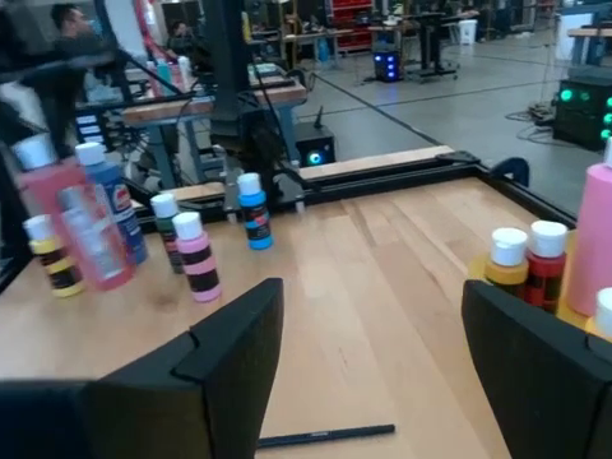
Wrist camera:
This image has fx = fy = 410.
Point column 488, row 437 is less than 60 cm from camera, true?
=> Yep
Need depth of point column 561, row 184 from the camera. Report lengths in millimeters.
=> ~2545 mm
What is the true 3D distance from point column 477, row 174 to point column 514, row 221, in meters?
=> ~0.166 m
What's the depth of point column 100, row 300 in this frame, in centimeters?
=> ~51.2 cm
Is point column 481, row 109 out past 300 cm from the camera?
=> Yep
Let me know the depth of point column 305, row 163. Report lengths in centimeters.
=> ~242.3 cm
